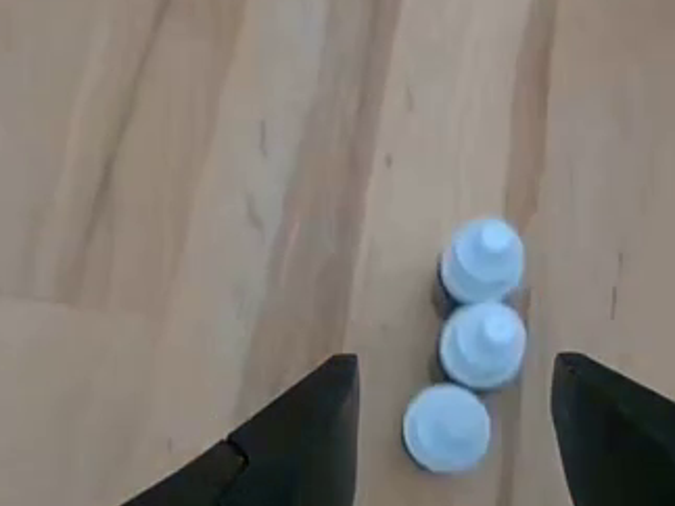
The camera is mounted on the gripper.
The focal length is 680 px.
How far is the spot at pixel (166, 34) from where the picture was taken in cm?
21
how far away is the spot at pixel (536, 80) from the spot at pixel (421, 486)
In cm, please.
12
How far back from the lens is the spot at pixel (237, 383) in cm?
17
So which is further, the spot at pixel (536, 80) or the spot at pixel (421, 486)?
spot at pixel (536, 80)
